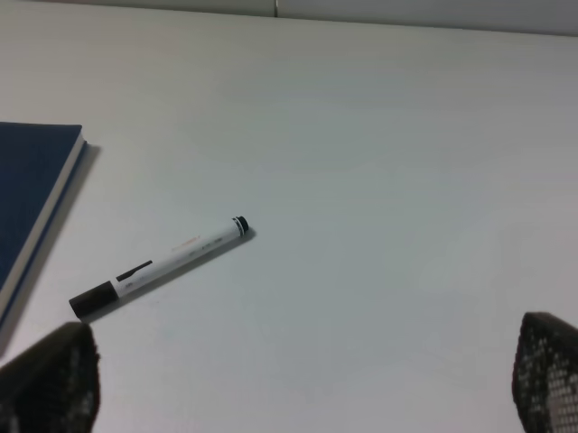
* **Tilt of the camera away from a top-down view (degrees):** 41 deg
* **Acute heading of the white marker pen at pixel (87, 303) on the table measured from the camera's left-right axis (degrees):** 33 deg
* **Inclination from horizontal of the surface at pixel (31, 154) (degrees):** 1 deg
